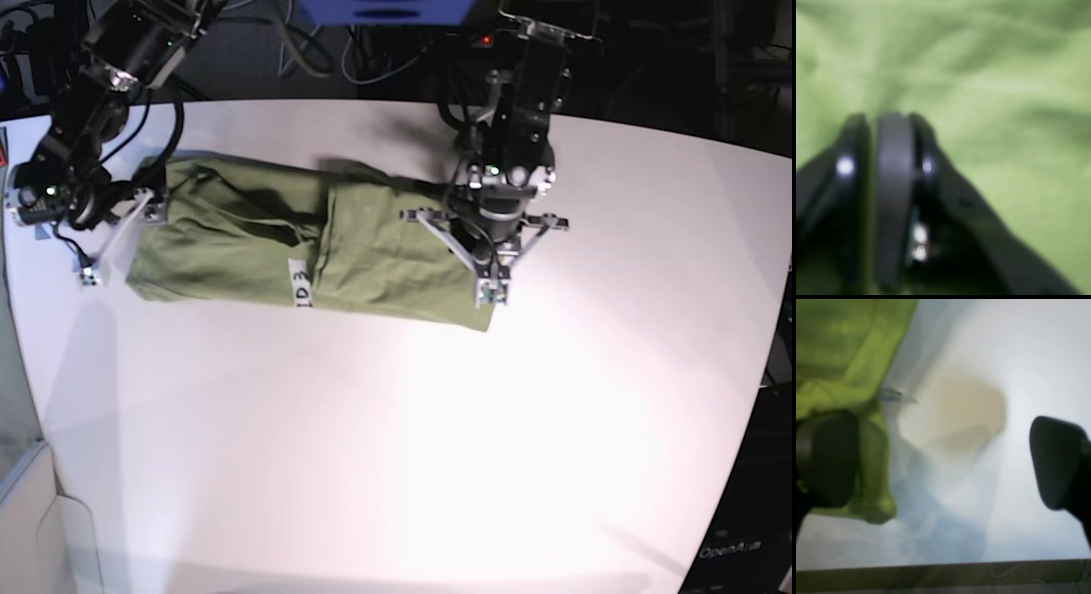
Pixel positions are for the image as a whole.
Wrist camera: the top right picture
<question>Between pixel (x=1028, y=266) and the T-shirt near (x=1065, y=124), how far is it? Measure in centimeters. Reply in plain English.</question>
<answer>Between the T-shirt near (x=1065, y=124) and pixel (x=1028, y=266), the distance is 7.0 cm.</answer>
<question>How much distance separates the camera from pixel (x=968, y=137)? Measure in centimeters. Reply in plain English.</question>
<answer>The camera sees pixel (x=968, y=137) at a depth of 12.7 cm.</answer>
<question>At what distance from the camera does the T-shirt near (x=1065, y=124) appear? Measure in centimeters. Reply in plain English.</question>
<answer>Along the camera's viewing axis, the T-shirt near (x=1065, y=124) is 13.2 cm out.</answer>
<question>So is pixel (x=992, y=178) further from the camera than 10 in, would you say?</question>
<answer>no</answer>
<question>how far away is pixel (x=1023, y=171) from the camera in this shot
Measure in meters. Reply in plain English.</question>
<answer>In camera coordinates, pixel (x=1023, y=171) has a depth of 0.131 m.</answer>
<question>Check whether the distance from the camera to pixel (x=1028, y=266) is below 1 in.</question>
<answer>no</answer>
